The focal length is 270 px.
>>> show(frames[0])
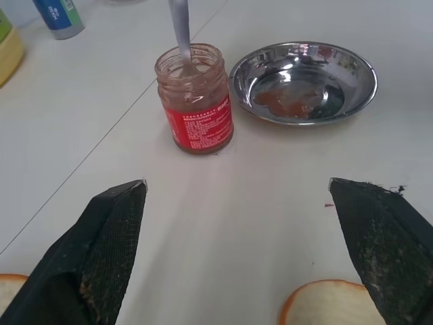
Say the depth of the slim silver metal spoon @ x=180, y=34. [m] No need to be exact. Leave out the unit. 0.19
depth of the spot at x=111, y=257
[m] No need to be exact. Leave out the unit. 0.07
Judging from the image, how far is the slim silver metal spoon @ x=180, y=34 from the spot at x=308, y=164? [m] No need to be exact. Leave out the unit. 0.14
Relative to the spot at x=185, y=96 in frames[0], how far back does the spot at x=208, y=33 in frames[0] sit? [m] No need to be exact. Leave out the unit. 0.22
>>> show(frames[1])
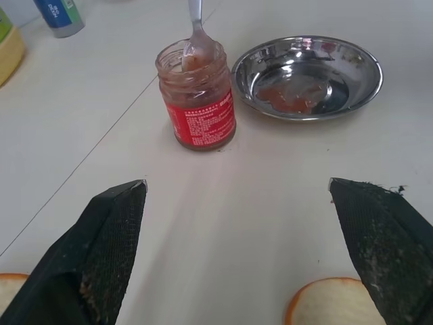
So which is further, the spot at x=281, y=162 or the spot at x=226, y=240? spot at x=281, y=162
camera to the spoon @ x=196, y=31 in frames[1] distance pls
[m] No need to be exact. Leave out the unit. 0.19
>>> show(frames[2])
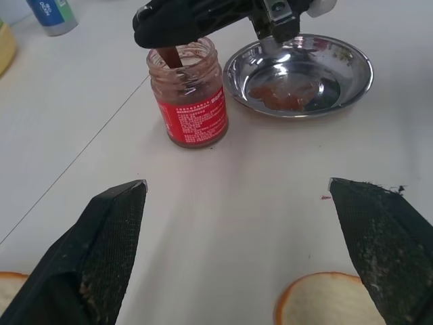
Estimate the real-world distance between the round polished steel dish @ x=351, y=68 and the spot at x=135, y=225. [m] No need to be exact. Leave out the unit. 0.27
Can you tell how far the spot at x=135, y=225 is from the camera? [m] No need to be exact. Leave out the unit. 0.09
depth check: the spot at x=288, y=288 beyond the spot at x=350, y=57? No
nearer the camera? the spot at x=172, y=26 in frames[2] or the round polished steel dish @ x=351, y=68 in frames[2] spot at x=172, y=26 in frames[2]
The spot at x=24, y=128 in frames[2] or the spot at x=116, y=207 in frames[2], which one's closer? spot at x=116, y=207 in frames[2]
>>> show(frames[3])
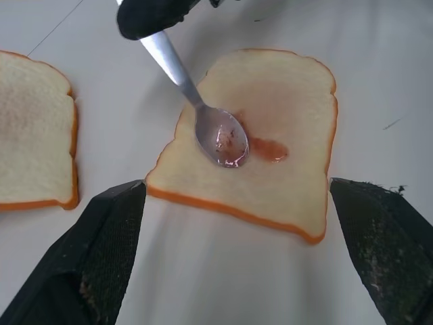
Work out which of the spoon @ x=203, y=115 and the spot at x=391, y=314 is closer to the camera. spot at x=391, y=314
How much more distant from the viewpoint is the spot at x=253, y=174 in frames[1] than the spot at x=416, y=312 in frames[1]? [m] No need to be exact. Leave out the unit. 0.16
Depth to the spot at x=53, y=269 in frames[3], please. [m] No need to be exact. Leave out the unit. 0.06
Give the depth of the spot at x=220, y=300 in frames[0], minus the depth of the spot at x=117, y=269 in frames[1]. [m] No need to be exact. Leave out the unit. 0.09
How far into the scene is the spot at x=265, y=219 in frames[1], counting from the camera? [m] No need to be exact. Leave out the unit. 0.19
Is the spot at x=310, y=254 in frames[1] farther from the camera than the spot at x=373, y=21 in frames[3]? No
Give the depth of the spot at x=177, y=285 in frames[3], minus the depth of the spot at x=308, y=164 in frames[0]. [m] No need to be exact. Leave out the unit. -0.08
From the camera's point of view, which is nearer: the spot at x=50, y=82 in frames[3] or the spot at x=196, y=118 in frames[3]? spot at x=196, y=118 in frames[3]
